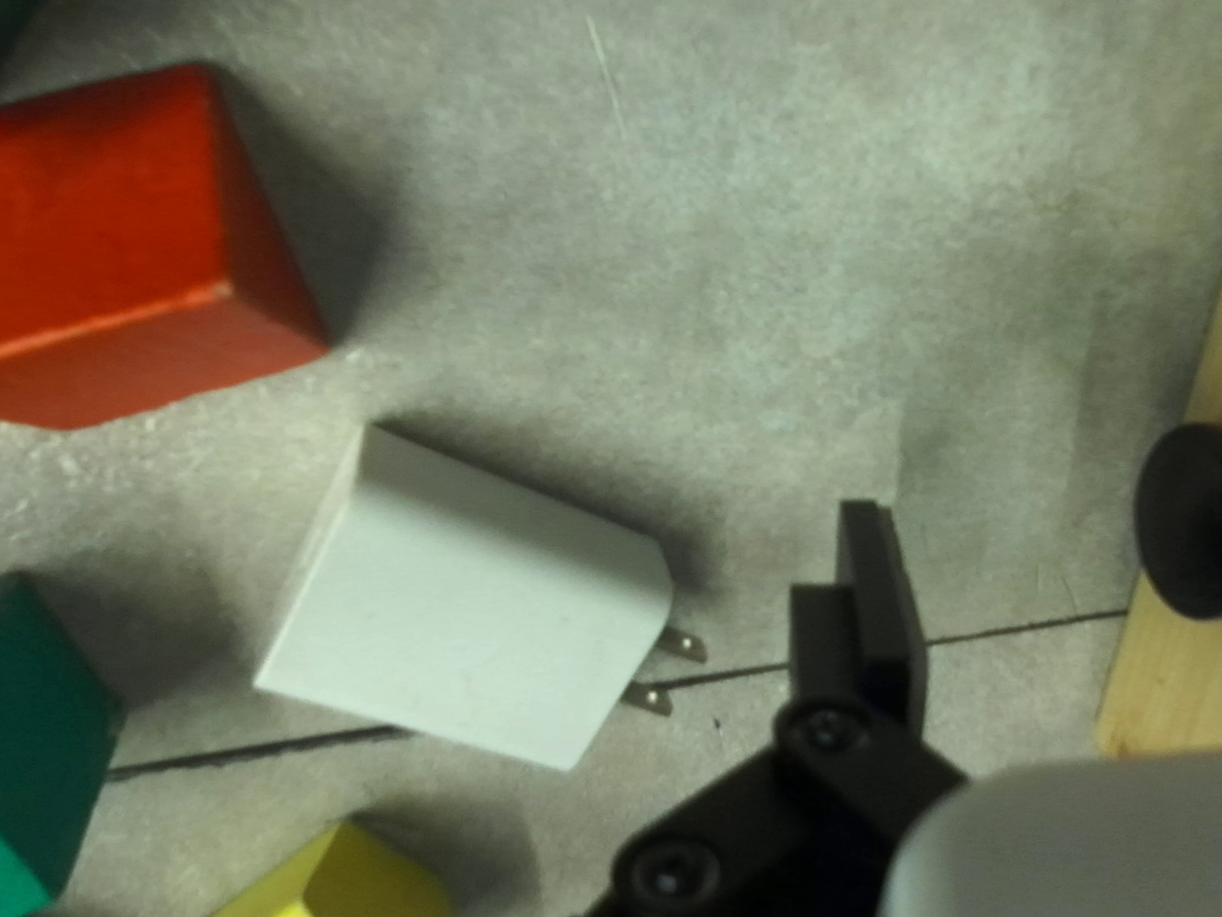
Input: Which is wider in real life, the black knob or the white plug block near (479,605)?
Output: white plug block
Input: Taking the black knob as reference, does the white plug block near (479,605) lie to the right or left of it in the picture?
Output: left
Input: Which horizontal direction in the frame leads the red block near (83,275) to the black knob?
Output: right
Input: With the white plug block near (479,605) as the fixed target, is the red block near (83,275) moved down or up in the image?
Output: down
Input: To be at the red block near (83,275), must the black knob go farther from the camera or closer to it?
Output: closer
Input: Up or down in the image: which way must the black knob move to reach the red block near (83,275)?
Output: up
